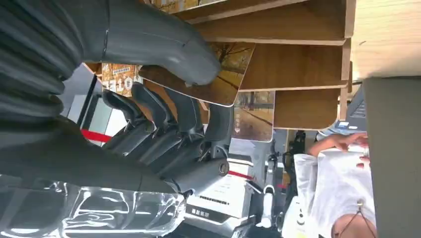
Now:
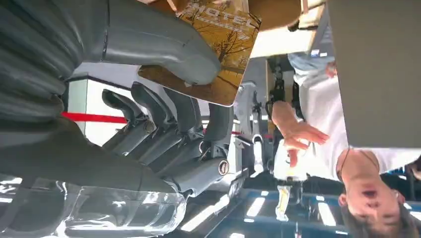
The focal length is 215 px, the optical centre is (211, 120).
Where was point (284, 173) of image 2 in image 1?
[293, 234]
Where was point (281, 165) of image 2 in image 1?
[291, 224]
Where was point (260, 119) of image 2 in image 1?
[276, 168]
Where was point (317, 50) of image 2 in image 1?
[347, 123]
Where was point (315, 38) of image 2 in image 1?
[346, 110]
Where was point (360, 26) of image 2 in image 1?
[402, 117]
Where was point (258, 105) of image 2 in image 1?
[276, 155]
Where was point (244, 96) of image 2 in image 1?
[262, 141]
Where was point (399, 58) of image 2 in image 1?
out of view
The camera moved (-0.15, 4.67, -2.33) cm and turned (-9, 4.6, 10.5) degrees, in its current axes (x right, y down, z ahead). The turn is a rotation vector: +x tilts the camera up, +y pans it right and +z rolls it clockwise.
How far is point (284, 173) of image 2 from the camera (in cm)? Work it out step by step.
In image 1: (293, 234)
Lens distortion: small
Corrected for the turn = (293, 234) rotated by (9, -4.6, -10.5) degrees = (284, 178)
Disparity in y = 178 - 173 = 5 px, too small to triangulate
Depth ≈ 193.9 cm
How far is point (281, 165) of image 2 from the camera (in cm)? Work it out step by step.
In image 1: (291, 224)
Lens distortion: small
Corrected for the turn = (291, 224) rotated by (9, -4.6, -10.5) degrees = (281, 170)
Disparity in y = 170 - 165 = 5 px, too small to triangulate
Depth ≈ 194.1 cm
